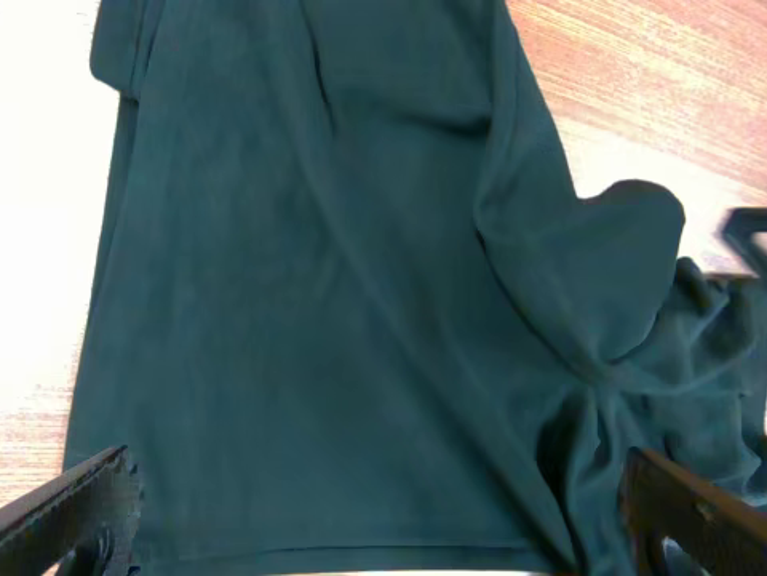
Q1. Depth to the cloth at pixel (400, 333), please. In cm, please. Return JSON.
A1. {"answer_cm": 30.6}

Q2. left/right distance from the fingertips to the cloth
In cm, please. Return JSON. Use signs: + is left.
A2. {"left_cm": -0.9}

